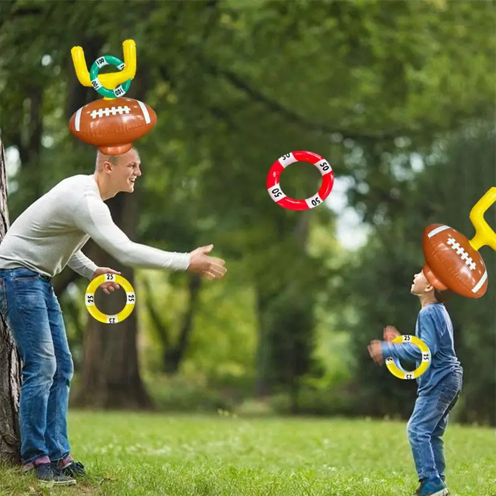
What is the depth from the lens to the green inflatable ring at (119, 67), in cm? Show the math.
Edge pixels: (110, 55), (110, 98)
Real size across the line of sight ≈ 29.5 cm
Size in pixels = 98 − 55 = 43 px
Focal length ≈ 1710 px
Distance from the camera = focal length × real size ÷ size in pixels = 1710 × 29.5 ÷ 43 = 1173.1 cm
